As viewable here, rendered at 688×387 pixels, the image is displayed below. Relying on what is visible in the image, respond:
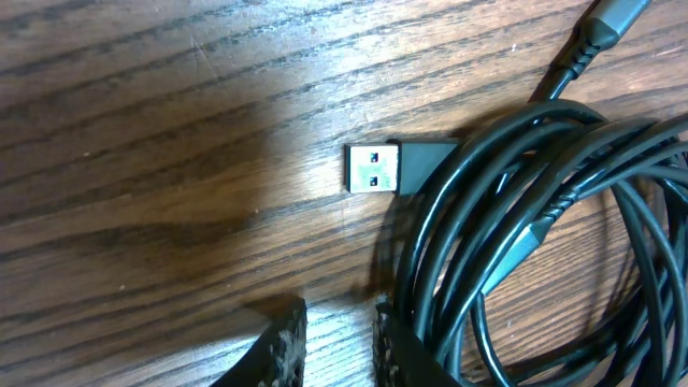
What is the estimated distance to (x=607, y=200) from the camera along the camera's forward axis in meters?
0.129

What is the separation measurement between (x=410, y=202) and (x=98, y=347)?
0.086 meters

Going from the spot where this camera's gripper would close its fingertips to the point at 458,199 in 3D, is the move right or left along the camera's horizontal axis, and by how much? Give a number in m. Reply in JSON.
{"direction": "right", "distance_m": 0.030}

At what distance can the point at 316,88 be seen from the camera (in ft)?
0.272

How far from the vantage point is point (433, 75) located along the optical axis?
0.092 m

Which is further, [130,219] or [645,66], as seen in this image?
[645,66]

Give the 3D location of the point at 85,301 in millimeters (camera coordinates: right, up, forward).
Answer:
(-59, -24, 78)

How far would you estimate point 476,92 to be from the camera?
9.8cm

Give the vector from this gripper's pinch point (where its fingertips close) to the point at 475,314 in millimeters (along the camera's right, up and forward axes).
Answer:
(41, -3, 11)

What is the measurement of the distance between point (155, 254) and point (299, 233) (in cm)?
3.4

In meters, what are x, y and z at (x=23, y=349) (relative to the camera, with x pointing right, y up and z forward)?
(-0.071, -0.034, 0.077)

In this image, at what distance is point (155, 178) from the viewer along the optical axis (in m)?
0.076

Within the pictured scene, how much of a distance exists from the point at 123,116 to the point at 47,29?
19 mm

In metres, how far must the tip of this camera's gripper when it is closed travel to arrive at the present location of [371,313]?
0.014

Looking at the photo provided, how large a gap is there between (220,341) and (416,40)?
0.305 ft

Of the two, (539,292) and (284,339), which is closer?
(284,339)

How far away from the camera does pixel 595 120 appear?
0.344 feet

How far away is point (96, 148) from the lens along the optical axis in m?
0.071

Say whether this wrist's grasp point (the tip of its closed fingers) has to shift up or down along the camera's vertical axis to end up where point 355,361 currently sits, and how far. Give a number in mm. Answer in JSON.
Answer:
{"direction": "down", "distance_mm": 19}

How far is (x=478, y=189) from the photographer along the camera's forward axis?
8.8cm

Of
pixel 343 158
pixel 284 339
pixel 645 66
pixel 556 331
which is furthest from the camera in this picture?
pixel 556 331

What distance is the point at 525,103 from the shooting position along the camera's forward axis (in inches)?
4.11

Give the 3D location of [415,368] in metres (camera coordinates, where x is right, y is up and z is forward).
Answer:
(0.012, -0.030, 0.060)

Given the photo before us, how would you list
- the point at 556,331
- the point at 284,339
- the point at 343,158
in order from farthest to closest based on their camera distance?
the point at 556,331, the point at 343,158, the point at 284,339

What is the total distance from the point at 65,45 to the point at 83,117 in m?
0.013

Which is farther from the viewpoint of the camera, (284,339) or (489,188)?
(489,188)
